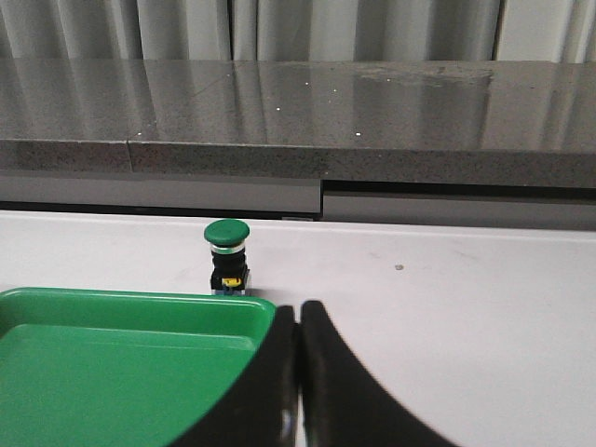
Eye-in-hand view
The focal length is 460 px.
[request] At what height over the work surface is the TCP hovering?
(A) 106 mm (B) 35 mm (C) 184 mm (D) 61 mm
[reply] (C) 184 mm
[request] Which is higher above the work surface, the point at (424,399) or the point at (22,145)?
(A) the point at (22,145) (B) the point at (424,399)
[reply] (A) the point at (22,145)
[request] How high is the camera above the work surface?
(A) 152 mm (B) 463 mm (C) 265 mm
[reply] (C) 265 mm
